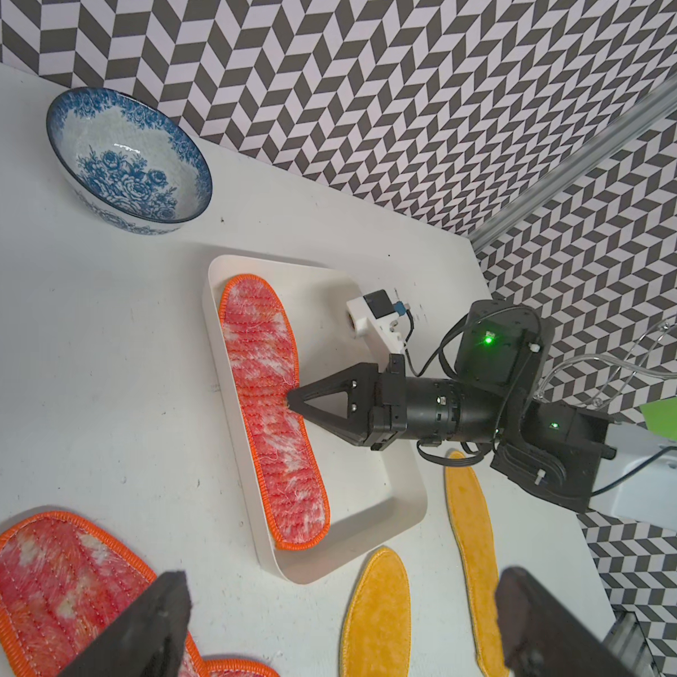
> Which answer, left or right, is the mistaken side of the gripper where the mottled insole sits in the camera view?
right
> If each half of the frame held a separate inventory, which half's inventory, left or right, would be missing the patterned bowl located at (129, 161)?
right
